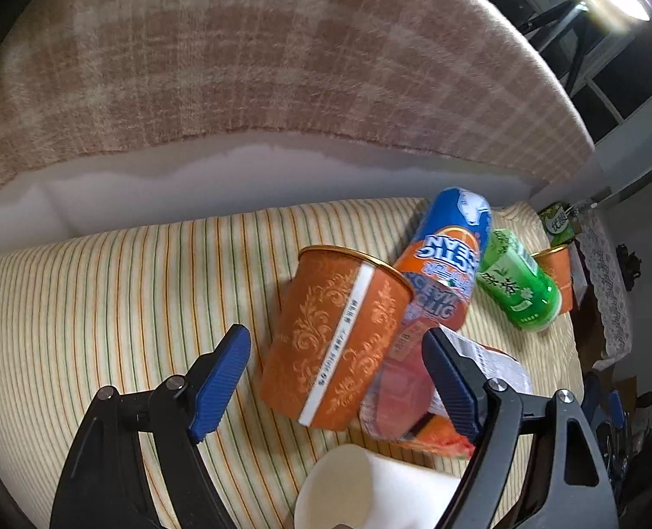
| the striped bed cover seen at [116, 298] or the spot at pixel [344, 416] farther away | The striped bed cover seen at [116, 298]. |
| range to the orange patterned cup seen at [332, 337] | 11.4 centimeters. |
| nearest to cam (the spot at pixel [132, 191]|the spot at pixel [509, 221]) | The spot at pixel [132, 191]. |
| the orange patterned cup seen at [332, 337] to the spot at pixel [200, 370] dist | 5.8 centimeters. |
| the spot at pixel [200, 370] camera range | 7.7 centimeters. |
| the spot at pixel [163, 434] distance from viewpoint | 4.9 centimeters. |
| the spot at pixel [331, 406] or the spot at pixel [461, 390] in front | The spot at pixel [461, 390]. |
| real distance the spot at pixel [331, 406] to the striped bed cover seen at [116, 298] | 14.9 centimeters. |
